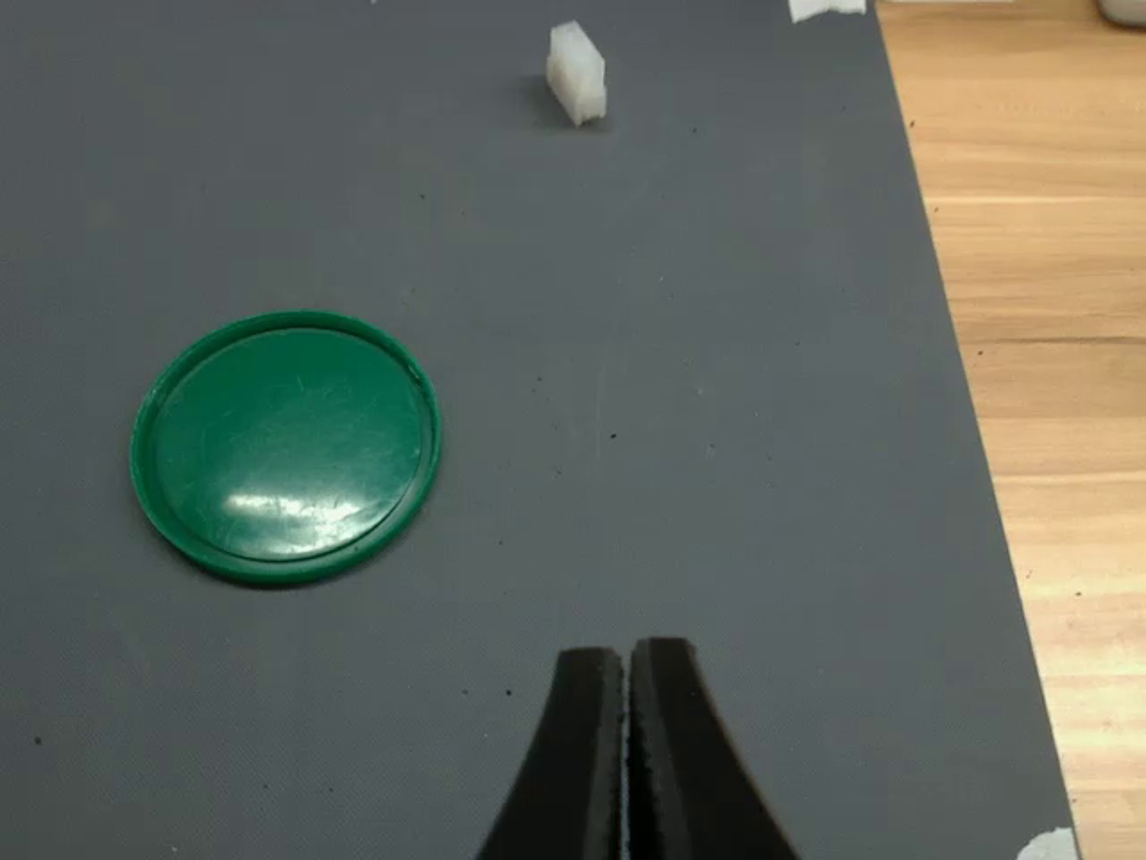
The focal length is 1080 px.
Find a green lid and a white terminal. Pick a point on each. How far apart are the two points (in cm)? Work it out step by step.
Green lid: pixel (289, 438), depth ≈ 31.5 cm
White terminal: pixel (575, 67), depth ≈ 37.7 cm
Gap in the image plane ≈ 15.2 cm
Depth gap = 37.7 - 31.5 = 6.2 cm
Distance = √(gap in the image plane² + depth gap²) = √(15.2² + 6.2²) = 16.4 cm
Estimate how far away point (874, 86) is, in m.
0.400
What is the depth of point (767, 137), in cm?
38.6
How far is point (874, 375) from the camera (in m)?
0.337
